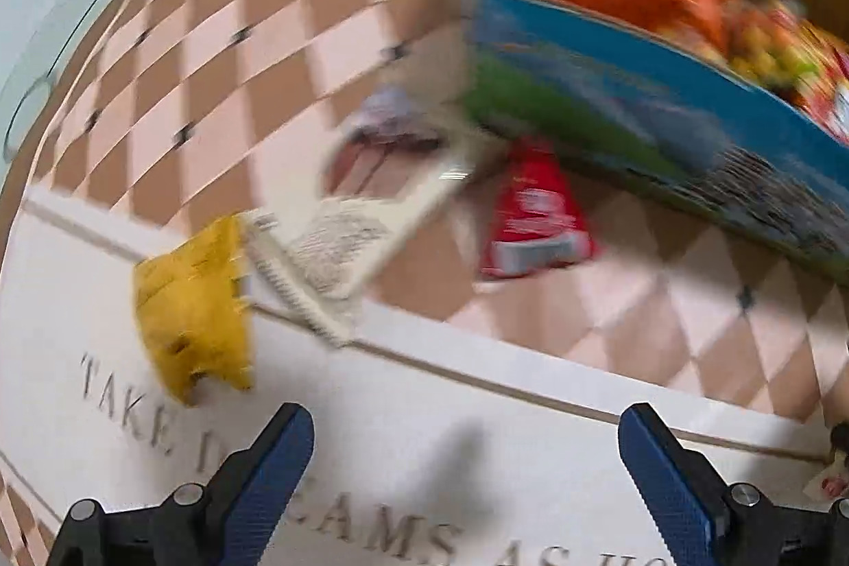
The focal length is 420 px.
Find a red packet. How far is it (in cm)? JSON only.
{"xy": [533, 213], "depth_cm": 17.5}
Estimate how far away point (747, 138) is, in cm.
11.8
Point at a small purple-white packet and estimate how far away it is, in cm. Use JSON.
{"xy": [391, 116], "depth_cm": 18.1}
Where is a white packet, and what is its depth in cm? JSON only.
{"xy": [338, 241], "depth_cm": 17.5}
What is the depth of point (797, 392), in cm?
19.3
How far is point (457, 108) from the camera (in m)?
0.185
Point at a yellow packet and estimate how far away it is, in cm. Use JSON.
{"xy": [193, 302], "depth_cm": 16.8}
